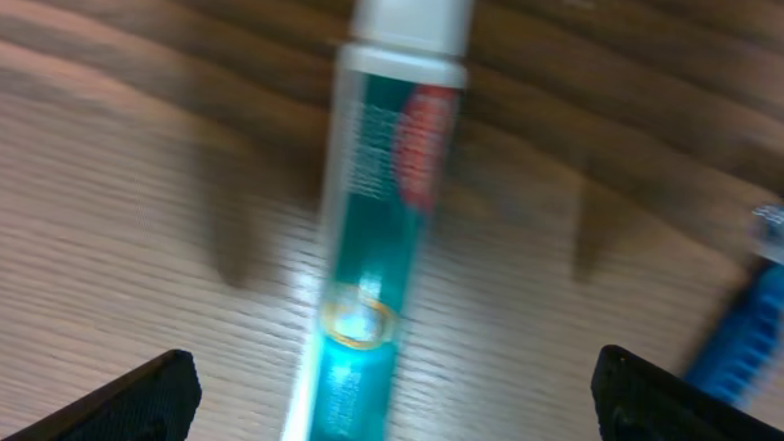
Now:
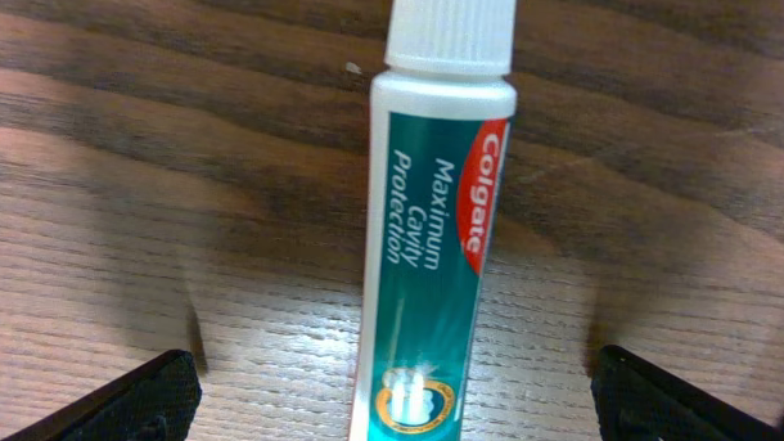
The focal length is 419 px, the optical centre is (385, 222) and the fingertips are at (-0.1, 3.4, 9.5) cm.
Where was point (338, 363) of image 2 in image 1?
[308, 295]
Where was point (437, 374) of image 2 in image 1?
[380, 296]
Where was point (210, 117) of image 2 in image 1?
[219, 69]
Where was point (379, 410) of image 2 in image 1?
[325, 321]
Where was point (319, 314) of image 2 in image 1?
[295, 249]
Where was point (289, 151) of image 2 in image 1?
[280, 103]
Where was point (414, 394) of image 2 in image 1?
[357, 309]
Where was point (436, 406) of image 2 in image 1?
[376, 326]
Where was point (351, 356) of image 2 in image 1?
[318, 289]
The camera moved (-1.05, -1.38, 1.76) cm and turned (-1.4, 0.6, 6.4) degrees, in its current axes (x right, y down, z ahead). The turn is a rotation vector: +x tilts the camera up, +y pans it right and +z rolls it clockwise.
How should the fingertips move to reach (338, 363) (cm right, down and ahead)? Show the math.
Match in image 1: (308, 295)
Lens distortion: small
With the camera's turn undone = (308, 295) rotated by (1.4, -0.6, -6.4) degrees = (312, 293)
Disparity in y = 293 - 363 = -70 px
Pixels from centre = 293 - 222 = 71 px
Depth = (focal length * move down - pixels from centre * move ahead) / disparity = (419 * (-1.38) - 71 * 1.76) / (-70) = (-578.22 - 124.96) / (-70) = -703.18 / (-70) = 10.0 cm
Right of the camera = (x - centre x) * depth / focal length = (338 - 385) * 10.0 / 419 = -1.1 cm
Down from the camera = (y - centre y) * depth / focal length = (363 - 222) * 10.0 / 419 = 3.4 cm
From the fingertips = (right, down, depth) - fingertips = (-1.1, 3.4, 10.0) - (-0.1, 3.4, 9.5) = (-1.0, 0.0, 0.5) cm
Between the fingers? yes
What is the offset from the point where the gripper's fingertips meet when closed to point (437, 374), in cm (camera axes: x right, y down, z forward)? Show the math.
Match in image 1: (380, 296)
Lens distortion: small
With the camera's turn undone = (380, 296) rotated by (1.4, -0.6, -6.4) degrees = (383, 286)
Disparity in y = 286 - 374 = -88 px
Pixels from centre = 286 - 222 = 64 px
Depth = (focal length * move down - pixels from centre * move ahead) / disparity = (419 * (-1.38) - 64 * 1.76) / (-88) = (-578.22 - 112.64) / (-88) = -690.86 / (-88) = 7.9 cm
Right of the camera = (x - centre x) * depth / focal length = (437 - 385) * 7.9 / 419 = 1.0 cm
Down from the camera = (y - centre y) * depth / focal length = (374 - 222) * 7.9 / 419 = 2.9 cm
From the fingertips = (right, down, depth) - fingertips = (1.0, 2.9, 7.9) - (-0.1, 3.4, 9.5) = (1.1, -0.5, -1.6) cm
Between the fingers? maybe
